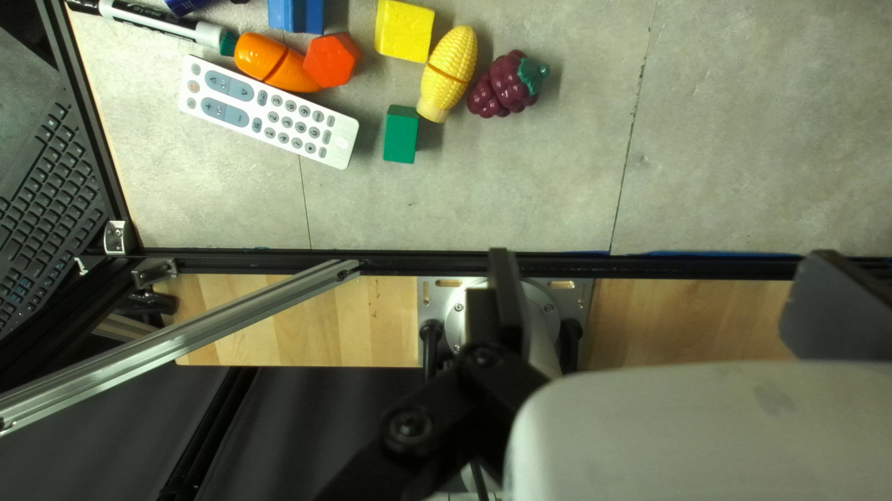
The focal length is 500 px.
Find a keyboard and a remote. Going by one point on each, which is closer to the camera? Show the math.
Keyboard: at (51, 197), depth ≈ 48.1 cm
Remote: at (230, 99), depth ≈ 41.7 cm
Compare the depths: 41.7 < 48.1
Answer: remote
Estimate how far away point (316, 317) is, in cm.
55.2
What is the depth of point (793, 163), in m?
0.466
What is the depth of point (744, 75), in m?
0.428
